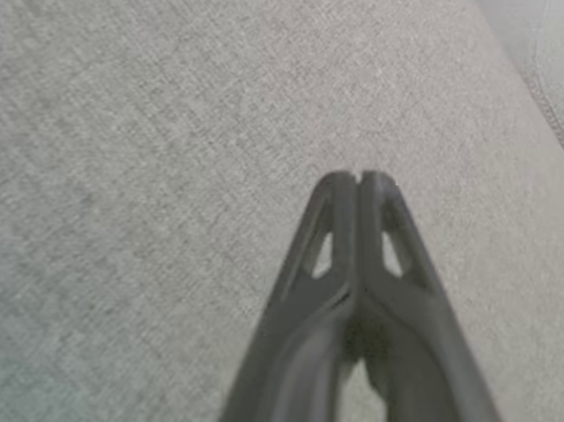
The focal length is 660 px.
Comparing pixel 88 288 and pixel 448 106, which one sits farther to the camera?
pixel 448 106

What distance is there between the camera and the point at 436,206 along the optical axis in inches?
9.42

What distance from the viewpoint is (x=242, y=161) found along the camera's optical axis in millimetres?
176

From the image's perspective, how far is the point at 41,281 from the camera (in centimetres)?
13.2

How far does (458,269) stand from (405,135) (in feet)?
0.172

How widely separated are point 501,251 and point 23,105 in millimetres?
196

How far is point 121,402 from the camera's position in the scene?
13.6cm

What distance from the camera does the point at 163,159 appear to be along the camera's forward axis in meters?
0.159

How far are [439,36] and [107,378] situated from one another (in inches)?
9.10

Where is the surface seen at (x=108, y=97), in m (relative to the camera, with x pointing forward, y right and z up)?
(0.153, -0.039, 0.026)

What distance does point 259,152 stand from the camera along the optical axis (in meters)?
0.181

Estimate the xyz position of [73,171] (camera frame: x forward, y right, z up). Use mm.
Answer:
(142, -43, 9)

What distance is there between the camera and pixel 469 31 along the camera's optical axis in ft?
1.128

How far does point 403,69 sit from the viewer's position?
0.259m

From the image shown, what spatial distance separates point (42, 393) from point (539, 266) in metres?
0.227

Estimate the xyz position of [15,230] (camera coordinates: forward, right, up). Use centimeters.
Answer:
(13.1, -5.0, -0.3)

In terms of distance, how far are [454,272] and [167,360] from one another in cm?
12.2

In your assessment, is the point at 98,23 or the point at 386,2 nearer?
the point at 98,23

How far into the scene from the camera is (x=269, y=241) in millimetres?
175

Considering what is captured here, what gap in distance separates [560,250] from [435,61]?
0.116m
